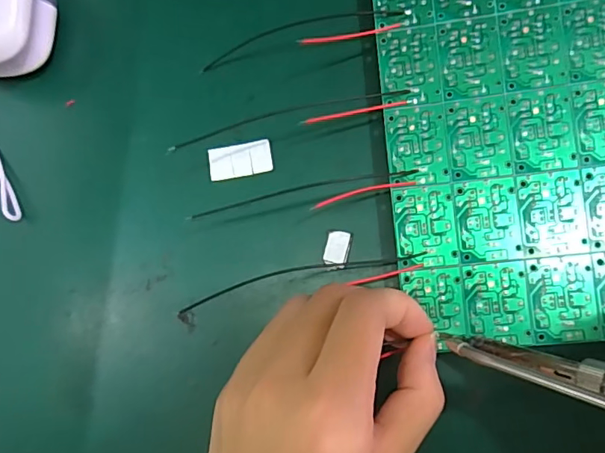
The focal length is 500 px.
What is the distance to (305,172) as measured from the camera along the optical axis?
23.9cm

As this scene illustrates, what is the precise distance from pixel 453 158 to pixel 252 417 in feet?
0.429

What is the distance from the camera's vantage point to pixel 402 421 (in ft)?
0.571

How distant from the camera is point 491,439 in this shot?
205 millimetres

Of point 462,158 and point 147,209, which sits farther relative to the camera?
point 147,209

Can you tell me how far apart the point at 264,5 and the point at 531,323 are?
191 mm

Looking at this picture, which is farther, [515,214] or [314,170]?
[314,170]

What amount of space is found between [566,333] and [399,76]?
12.8 cm

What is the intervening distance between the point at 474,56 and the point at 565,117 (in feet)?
0.150

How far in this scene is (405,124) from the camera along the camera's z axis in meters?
0.215

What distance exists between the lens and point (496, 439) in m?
0.205

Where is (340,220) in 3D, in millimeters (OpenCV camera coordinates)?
(18, -3, 233)

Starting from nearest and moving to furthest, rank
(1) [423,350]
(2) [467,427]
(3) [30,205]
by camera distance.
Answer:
1. (1) [423,350]
2. (2) [467,427]
3. (3) [30,205]

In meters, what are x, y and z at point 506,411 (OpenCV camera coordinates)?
(0.088, 0.080, 0.207)

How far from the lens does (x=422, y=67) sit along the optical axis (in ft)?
0.711

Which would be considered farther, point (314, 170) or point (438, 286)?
point (314, 170)

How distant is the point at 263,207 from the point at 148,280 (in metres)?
0.067

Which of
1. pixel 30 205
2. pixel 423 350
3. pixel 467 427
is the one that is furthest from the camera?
pixel 30 205

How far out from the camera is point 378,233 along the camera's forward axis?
0.228 m

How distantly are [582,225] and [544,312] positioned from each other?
38 millimetres

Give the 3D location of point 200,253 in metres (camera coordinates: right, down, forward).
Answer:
(-0.049, 0.013, 0.245)

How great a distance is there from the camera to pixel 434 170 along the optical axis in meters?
0.211

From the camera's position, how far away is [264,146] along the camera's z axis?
9.50 inches
